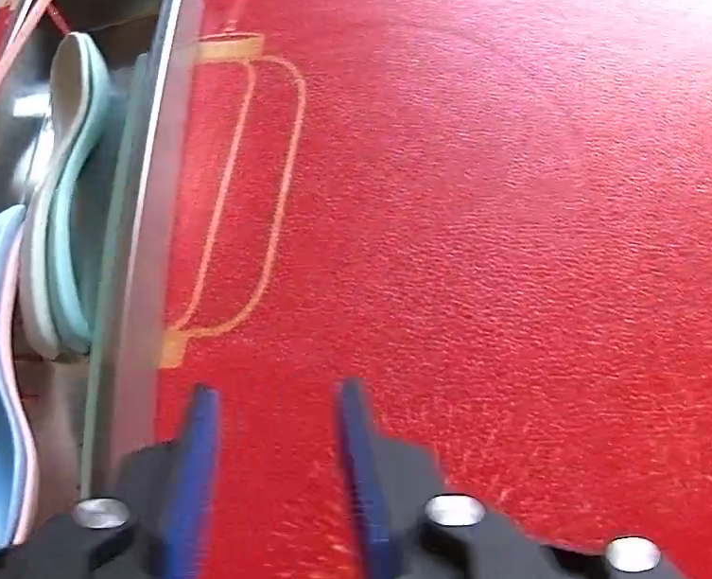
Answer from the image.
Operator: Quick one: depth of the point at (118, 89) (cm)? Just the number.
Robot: 24.9
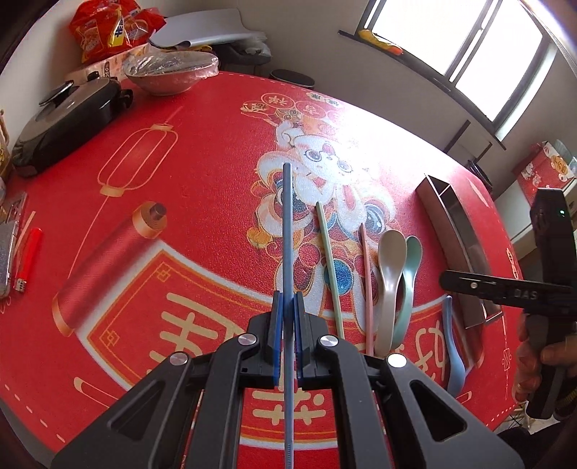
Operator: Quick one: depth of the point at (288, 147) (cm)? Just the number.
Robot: 31.8
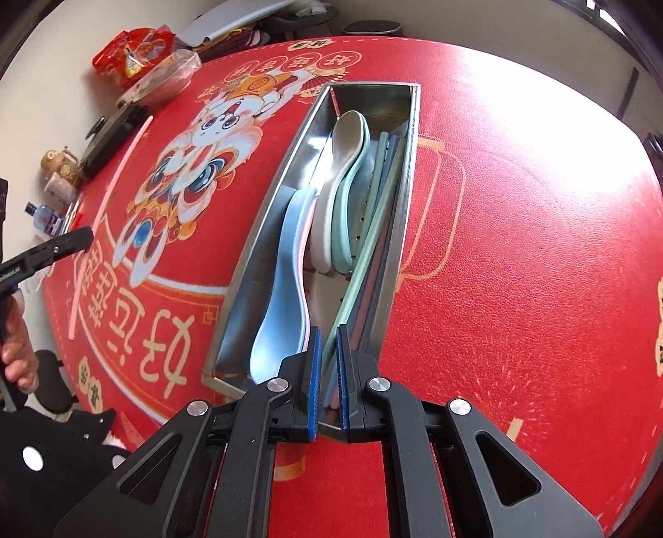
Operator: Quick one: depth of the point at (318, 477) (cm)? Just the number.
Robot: 13.3
